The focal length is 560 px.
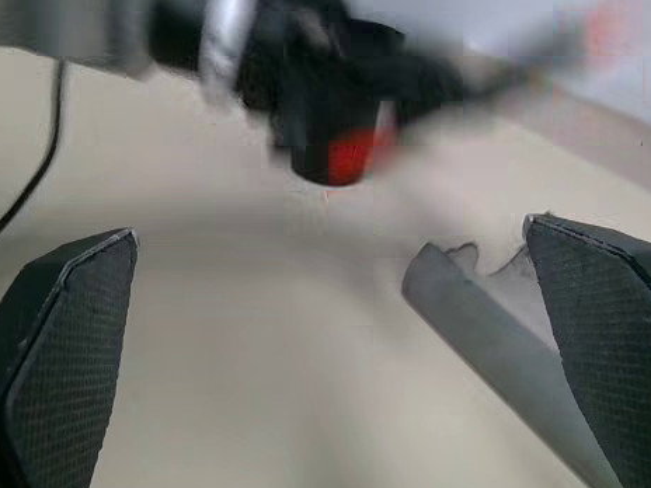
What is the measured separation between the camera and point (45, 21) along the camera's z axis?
20.5cm

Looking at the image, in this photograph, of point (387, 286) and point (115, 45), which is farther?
point (387, 286)

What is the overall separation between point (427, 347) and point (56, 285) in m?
0.25

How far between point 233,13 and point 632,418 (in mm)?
193

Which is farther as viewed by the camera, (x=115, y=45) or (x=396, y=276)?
(x=396, y=276)

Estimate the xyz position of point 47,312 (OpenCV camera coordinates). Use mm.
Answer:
(-34, 8, 65)

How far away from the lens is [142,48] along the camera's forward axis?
0.22m

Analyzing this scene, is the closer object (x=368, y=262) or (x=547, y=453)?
(x=547, y=453)

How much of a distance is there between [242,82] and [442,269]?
139 mm

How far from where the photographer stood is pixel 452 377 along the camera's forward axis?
280mm

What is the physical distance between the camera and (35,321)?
2.47 inches

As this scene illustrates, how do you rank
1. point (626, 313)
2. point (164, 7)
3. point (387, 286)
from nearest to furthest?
point (626, 313)
point (164, 7)
point (387, 286)

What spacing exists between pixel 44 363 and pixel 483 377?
249 mm

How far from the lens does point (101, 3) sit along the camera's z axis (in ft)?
0.67

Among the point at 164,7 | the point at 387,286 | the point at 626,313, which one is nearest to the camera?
the point at 626,313

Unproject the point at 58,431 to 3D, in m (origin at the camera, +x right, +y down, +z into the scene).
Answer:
(-0.032, 0.023, 0.065)

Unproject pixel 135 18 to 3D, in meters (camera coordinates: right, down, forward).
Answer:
(-0.076, -0.090, 0.210)

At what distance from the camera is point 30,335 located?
0.06 metres

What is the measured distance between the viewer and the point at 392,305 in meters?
0.32

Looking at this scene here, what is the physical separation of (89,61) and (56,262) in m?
0.18

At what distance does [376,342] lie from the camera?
0.960 feet

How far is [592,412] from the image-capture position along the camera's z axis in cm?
8.7

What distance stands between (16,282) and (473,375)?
0.820ft
